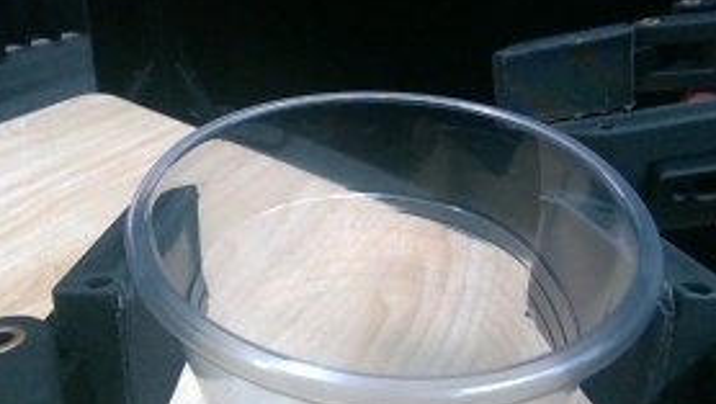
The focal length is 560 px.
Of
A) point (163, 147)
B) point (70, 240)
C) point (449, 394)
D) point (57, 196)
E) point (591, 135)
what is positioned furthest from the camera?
point (163, 147)

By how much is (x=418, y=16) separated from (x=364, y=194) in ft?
3.17

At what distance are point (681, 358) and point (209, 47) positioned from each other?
1.40 metres

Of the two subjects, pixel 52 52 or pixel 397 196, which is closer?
pixel 397 196

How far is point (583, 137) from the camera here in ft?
0.33

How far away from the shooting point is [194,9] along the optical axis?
1321 millimetres

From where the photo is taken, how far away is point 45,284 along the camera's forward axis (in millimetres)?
296

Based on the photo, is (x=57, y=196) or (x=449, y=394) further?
(x=57, y=196)

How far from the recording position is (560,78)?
0.17 m

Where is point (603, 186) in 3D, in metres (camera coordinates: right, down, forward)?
(0.041, -0.003, 0.098)

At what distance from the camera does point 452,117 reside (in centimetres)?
10.5

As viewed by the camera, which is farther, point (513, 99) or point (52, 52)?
point (52, 52)

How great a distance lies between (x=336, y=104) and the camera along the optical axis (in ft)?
0.35

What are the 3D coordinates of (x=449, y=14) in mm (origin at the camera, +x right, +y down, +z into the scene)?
(156, -326, 985)

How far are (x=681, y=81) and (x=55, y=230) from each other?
33.2cm

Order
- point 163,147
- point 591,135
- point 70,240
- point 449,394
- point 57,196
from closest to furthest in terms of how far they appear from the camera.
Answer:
point 449,394, point 591,135, point 70,240, point 57,196, point 163,147

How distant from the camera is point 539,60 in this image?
0.559ft

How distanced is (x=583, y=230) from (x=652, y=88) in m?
0.10

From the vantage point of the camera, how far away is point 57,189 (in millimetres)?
371

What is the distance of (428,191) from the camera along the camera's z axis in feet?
0.38

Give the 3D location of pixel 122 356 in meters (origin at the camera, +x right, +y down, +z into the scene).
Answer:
(-0.030, 0.020, 0.068)

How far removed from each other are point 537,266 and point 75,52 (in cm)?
248.0

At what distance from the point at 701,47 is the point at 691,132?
0.08m
